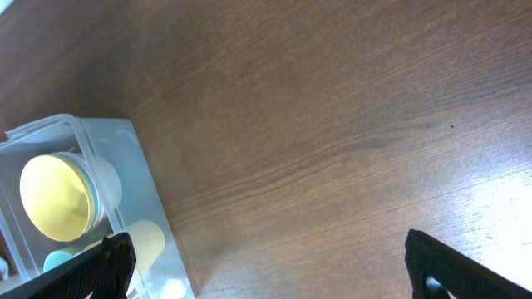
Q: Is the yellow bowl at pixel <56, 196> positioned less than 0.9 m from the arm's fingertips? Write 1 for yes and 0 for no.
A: 1
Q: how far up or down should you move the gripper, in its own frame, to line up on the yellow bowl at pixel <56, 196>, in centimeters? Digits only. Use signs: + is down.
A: +13.6
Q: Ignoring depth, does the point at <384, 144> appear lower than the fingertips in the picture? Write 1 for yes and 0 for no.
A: 0
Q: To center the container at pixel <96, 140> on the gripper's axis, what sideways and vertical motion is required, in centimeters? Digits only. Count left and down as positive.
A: (+19.4, +4.9)
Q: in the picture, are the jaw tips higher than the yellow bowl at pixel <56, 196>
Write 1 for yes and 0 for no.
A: 0
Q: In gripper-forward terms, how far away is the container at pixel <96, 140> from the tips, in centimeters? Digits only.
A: 21.1
